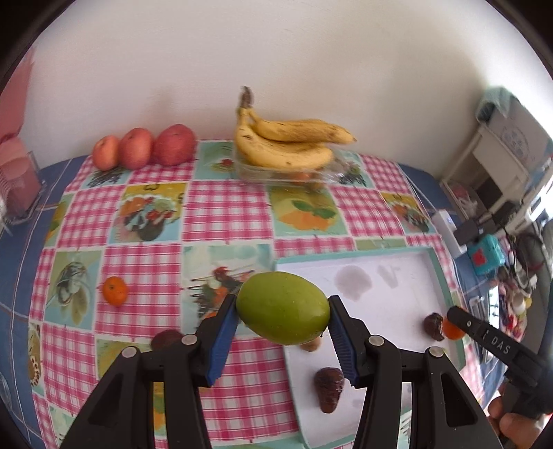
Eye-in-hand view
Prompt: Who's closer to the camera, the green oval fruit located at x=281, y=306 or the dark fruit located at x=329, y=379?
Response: green oval fruit

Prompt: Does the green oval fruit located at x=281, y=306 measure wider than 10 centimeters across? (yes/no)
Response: No.

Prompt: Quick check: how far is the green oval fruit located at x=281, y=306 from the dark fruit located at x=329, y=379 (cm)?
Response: 15.1

